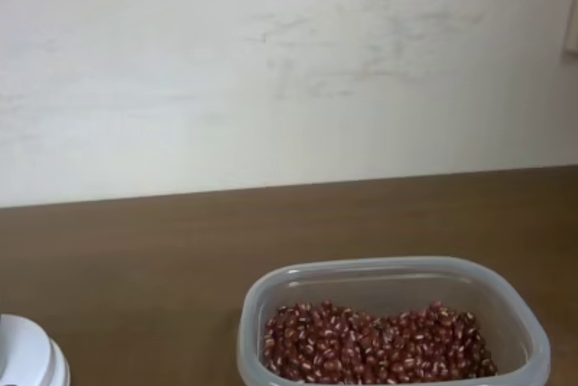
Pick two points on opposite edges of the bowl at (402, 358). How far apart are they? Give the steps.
Real size ≈ 15.5 cm
Endpoints: (237, 358), (549, 358)
Apparent size = 549 - 237 = 312 px
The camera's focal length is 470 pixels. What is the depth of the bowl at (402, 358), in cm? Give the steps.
Depth = focal length * real size / apparent size = 470 * 15.5 / 312 = 23.3 cm
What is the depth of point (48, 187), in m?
0.637
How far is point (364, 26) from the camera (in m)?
0.529
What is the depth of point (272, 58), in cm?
54.9
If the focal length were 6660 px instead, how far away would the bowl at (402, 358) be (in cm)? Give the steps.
Depth = focal length * real size / apparent size = 6660 * 15.5 / 312 = 330.9 cm
